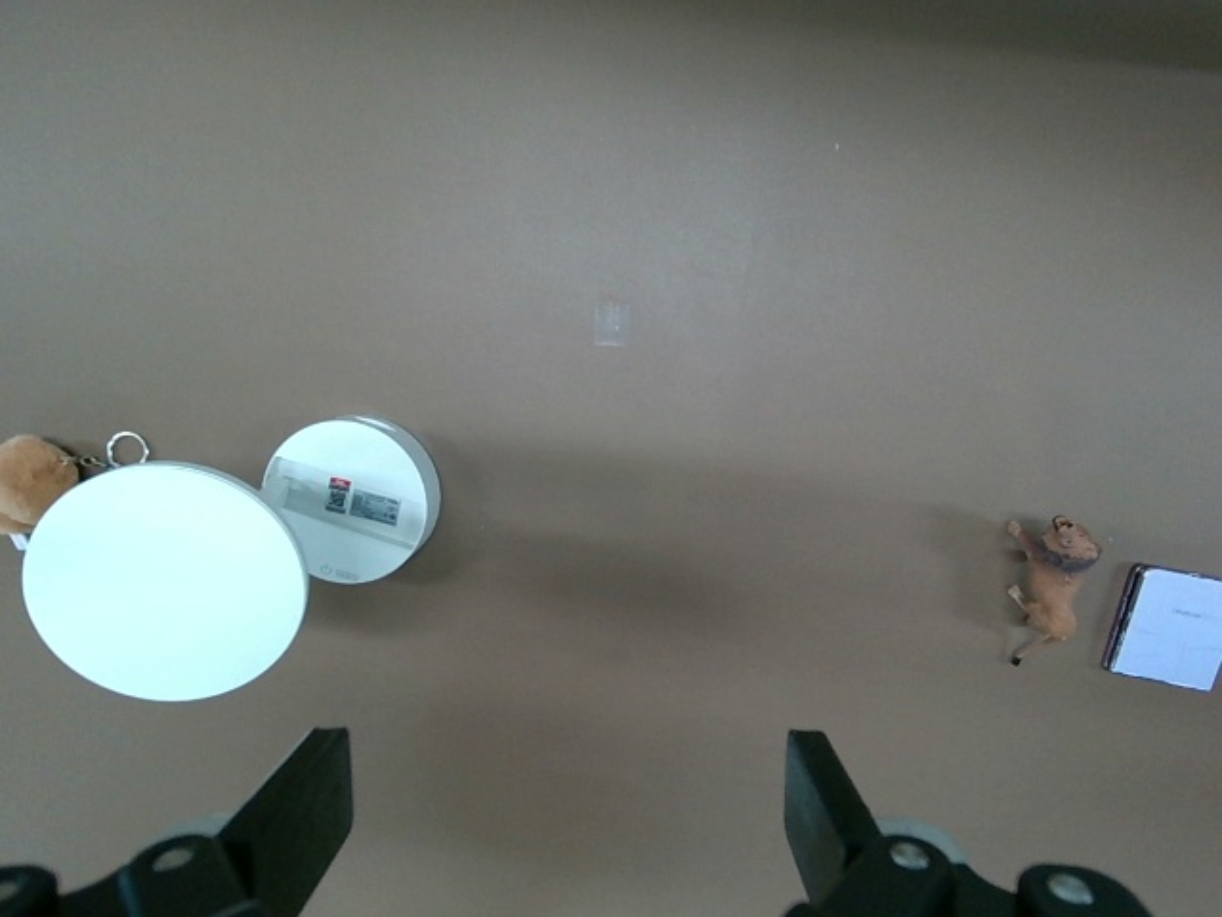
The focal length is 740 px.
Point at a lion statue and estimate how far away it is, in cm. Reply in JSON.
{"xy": [1049, 575], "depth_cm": 50.5}
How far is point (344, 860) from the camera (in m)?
0.603
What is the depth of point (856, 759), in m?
0.581
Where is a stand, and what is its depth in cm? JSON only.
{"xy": [354, 501], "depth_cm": 52.0}
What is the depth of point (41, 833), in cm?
60.4
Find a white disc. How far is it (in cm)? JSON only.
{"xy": [161, 579], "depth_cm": 33.4}
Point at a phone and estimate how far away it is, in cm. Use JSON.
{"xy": [1171, 627], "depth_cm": 55.3}
